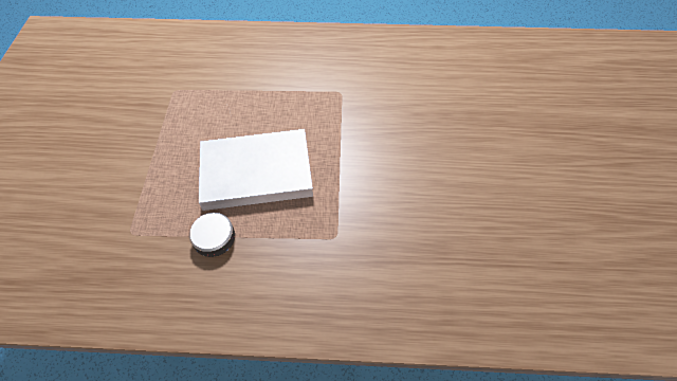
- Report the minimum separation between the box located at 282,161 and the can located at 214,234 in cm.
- 2.6 centimetres.
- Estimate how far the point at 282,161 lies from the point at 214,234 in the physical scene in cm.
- 21.4 centimetres.
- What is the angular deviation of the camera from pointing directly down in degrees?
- 32 degrees.
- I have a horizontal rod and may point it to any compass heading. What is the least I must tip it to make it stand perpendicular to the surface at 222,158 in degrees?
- 90 degrees.
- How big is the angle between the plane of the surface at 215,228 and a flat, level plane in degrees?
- 0 degrees.
